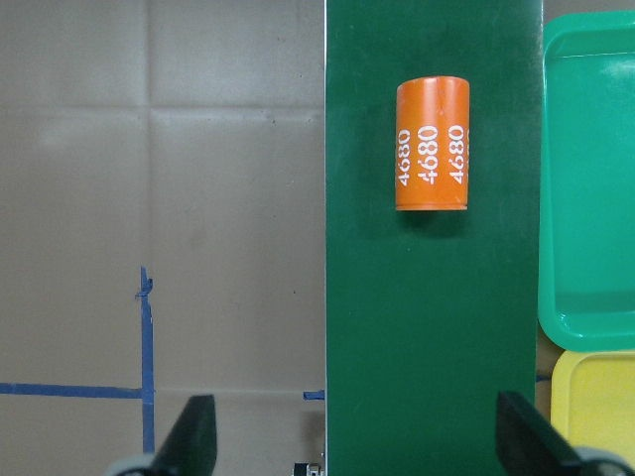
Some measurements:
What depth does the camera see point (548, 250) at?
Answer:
About 35.7 centimeters
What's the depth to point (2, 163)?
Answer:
About 40.0 centimeters
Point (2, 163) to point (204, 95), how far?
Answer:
About 18.9 centimeters
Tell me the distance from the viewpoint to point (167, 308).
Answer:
About 40.1 centimeters
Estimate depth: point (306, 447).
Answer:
About 40.3 centimeters
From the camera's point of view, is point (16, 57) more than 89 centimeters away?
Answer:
No
